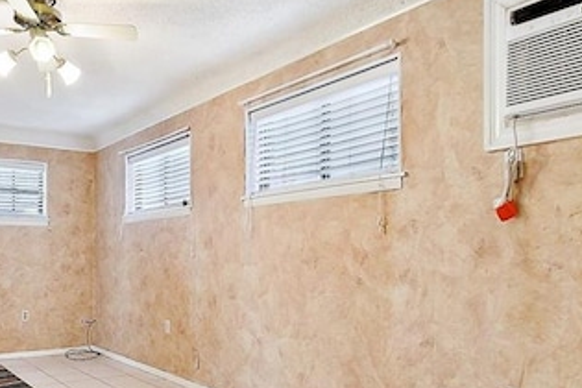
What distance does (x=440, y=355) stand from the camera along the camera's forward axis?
2600 mm

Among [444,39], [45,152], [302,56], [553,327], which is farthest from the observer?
[45,152]

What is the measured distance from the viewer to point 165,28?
130 inches

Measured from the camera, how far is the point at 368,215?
3022mm

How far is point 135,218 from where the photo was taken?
5069 mm

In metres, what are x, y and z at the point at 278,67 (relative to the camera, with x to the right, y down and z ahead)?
(-0.12, -0.82, 3.69)

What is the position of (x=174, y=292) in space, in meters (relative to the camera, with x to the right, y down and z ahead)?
(-1.02, 0.86, 4.44)

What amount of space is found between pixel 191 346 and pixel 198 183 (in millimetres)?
1343

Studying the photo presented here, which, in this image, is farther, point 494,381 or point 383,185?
point 383,185

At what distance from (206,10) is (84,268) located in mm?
3702

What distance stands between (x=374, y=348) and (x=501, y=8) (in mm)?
1691

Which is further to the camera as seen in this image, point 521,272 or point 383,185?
point 383,185

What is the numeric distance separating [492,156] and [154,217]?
3.12m

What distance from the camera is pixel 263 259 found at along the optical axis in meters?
3.62

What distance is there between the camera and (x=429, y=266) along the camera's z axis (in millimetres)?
2707

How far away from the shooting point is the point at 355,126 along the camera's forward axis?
3.23 meters

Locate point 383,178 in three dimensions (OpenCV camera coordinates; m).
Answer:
(0.46, -0.06, 2.96)

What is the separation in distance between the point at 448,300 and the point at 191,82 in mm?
2650

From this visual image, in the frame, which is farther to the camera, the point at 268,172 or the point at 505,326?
the point at 268,172

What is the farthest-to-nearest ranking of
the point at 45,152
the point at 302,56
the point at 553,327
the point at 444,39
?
the point at 45,152, the point at 302,56, the point at 444,39, the point at 553,327

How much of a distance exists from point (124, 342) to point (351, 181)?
3.18m

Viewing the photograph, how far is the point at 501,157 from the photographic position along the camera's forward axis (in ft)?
8.29

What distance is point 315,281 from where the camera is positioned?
10.7 feet
